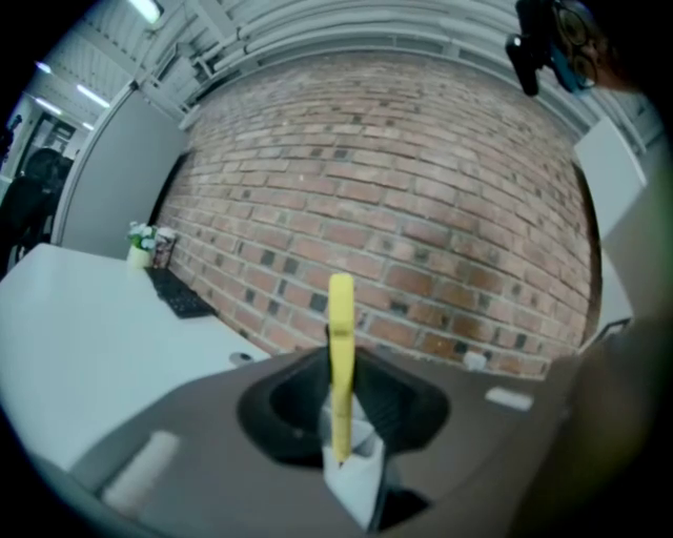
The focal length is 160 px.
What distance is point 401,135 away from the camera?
0.369 metres

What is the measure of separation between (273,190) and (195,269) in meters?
0.415

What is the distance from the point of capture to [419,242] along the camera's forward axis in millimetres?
329

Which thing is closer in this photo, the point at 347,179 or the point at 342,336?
the point at 342,336

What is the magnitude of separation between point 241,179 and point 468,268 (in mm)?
741

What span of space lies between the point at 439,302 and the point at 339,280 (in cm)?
30.9

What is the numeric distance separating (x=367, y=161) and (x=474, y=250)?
35.5 cm

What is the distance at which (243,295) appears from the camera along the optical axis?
0.408 meters

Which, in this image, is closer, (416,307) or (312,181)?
(416,307)

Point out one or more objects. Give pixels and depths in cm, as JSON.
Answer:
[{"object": "knife", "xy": [341, 356], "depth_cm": 9.7}]

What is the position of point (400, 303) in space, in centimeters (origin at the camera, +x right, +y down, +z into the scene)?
(13.6, 7.2, 32.3)

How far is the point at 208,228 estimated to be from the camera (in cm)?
48.2

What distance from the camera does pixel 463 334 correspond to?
0.929 feet

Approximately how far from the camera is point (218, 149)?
1.844ft

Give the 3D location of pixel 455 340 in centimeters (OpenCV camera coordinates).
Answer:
(26.3, 15.9, 28.5)

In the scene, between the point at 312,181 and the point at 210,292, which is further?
the point at 210,292

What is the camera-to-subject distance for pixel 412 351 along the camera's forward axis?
0.994 ft

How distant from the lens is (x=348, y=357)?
97mm
